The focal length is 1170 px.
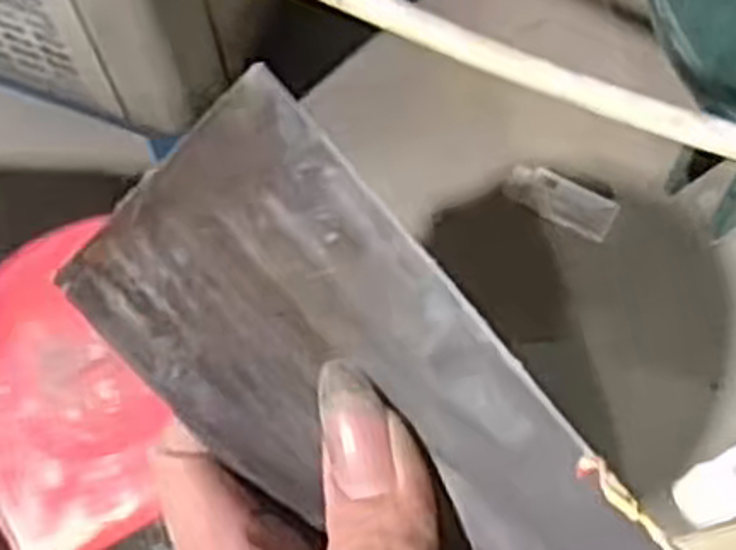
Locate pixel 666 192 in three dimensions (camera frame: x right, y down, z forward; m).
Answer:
(0.396, -0.110, 1.523)

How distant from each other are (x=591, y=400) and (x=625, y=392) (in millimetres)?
77

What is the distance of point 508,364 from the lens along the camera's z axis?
0.221m

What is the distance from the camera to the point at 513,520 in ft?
0.776

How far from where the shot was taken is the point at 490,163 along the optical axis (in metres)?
1.568

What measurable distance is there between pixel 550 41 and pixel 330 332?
1.581m

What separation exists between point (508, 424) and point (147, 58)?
117.0cm

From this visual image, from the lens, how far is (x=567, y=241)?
153.7 centimetres

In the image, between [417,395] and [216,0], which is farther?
[216,0]

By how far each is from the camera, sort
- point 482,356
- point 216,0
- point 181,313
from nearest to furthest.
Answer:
1. point 482,356
2. point 181,313
3. point 216,0

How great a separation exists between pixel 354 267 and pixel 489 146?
135.3 centimetres

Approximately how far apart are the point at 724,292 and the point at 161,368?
1.334 meters

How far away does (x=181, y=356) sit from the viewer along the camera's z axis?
10.05 inches

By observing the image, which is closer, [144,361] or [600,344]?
[144,361]

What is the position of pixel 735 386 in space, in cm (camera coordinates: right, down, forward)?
(47.0, 14.4, 146.7)

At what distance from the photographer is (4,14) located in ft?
4.474

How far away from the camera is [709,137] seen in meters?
0.859

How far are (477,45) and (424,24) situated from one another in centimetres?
4.2

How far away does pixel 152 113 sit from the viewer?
144.1 cm

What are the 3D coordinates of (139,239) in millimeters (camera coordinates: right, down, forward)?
(-46, -7, 246)

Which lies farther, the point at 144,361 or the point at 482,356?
the point at 144,361

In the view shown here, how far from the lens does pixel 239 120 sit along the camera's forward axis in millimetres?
224

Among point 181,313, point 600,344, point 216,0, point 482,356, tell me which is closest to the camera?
point 482,356
